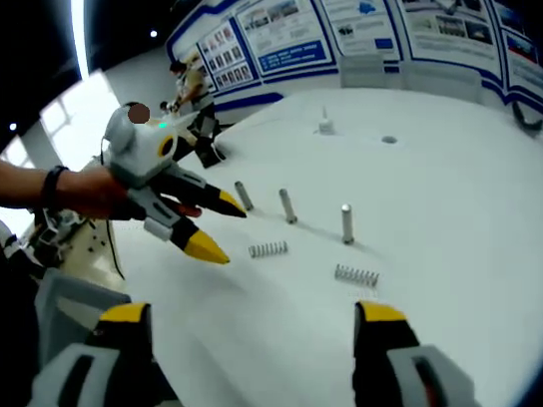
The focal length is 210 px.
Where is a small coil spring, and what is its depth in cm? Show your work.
Pixel: (269, 248)
Opposite edges: (250, 252), (286, 246)
Size in the image = √((286 − 250)² + (252 − 246)²) = 36 px
Actual size ≈ 5.1 cm
Depth = focal length × actual size ÷ size in the image = 210 × 5.1 ÷ 36 = 29.8 cm
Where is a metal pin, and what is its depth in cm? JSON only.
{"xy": [291, 218], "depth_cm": 30.9}
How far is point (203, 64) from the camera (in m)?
3.085
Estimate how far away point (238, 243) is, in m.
0.319
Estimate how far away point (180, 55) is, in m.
3.294
